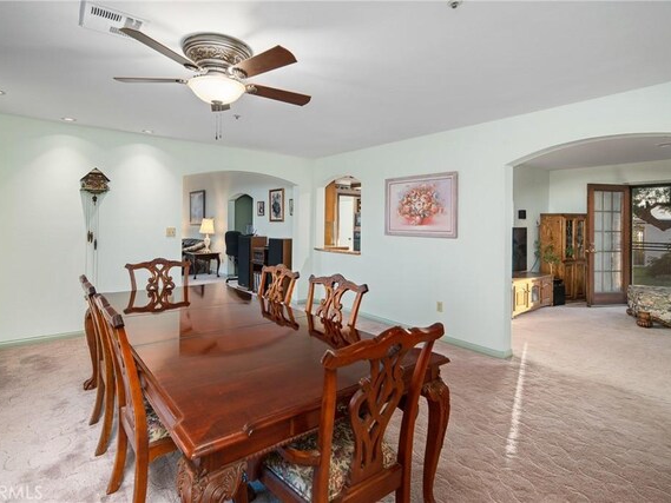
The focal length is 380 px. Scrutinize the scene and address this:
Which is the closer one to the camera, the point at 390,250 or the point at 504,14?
the point at 504,14

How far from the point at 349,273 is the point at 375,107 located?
111 inches

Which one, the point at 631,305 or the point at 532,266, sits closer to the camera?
the point at 631,305

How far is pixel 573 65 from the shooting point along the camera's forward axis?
101 inches

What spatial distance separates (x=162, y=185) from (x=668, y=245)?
321 inches

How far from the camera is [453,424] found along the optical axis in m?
2.57

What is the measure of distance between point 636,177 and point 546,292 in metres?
2.53

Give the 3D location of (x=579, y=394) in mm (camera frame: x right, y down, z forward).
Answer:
(1947, 1141, 3086)

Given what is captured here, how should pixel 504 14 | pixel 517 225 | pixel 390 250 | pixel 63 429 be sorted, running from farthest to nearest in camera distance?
pixel 517 225 → pixel 390 250 → pixel 63 429 → pixel 504 14

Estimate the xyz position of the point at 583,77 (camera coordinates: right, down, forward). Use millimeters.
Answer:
(1753, -1238, 2739)

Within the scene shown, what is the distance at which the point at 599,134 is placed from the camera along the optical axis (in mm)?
3151

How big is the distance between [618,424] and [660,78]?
2437 mm

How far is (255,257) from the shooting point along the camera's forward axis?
7.41 meters

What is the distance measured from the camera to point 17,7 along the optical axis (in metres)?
1.88

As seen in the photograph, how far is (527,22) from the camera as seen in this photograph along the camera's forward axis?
205cm

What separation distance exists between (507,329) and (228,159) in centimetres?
408

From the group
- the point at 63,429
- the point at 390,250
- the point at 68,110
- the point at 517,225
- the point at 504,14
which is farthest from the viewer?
the point at 517,225

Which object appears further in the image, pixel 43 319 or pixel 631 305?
pixel 631 305

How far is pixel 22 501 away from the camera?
5.71 ft

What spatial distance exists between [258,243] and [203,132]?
3.31m

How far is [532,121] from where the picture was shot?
3564mm

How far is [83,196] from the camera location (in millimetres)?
4193

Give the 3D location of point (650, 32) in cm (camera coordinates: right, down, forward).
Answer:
(174, -121, 215)
